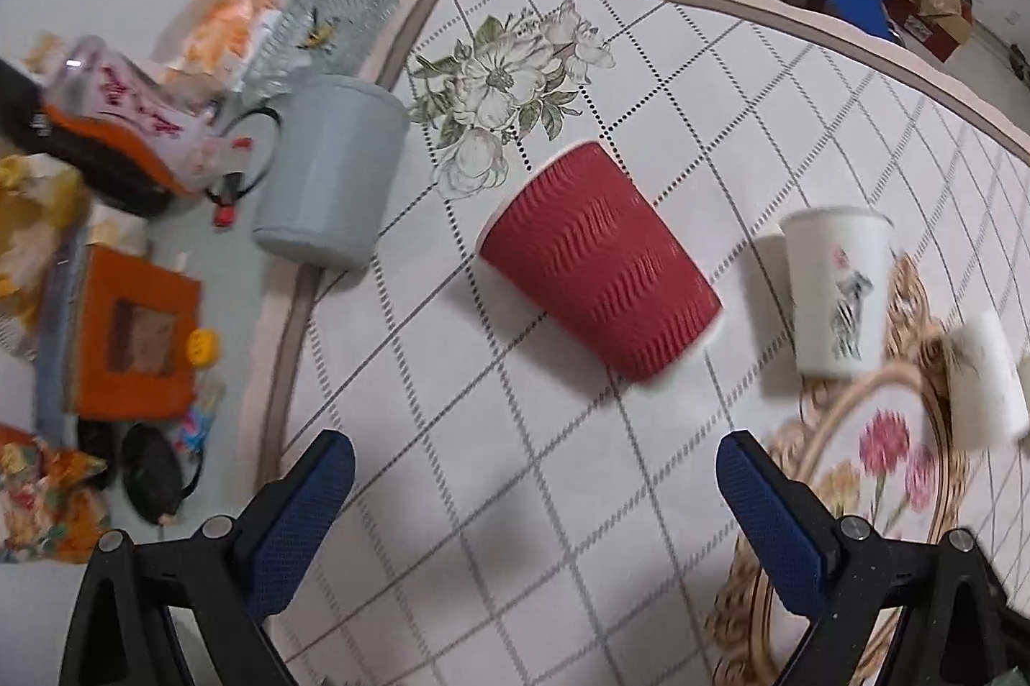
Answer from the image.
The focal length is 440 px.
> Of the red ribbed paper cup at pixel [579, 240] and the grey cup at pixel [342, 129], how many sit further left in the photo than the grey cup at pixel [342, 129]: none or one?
None.
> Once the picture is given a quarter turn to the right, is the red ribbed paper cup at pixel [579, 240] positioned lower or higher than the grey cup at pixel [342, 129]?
Lower.
